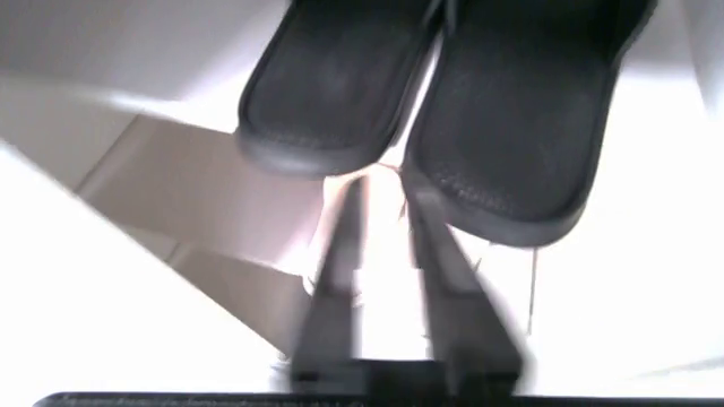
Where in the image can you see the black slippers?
(520, 124)

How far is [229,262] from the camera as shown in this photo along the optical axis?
0.40 meters
